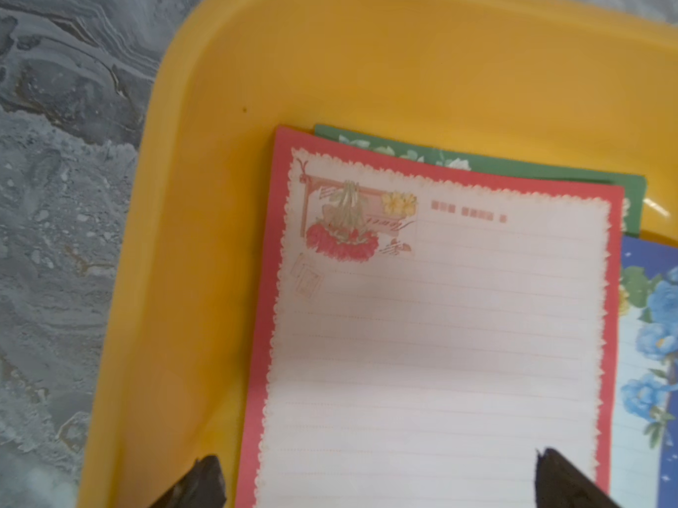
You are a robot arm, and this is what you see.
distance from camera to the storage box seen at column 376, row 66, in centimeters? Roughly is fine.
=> Estimated at 12cm.
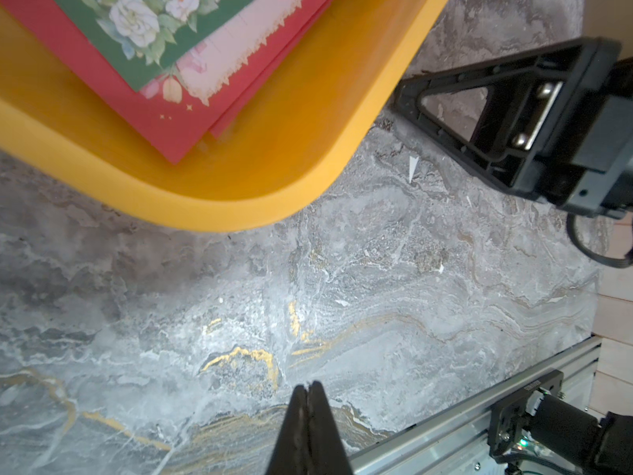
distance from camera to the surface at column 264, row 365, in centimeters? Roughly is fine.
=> Estimated at 16cm.
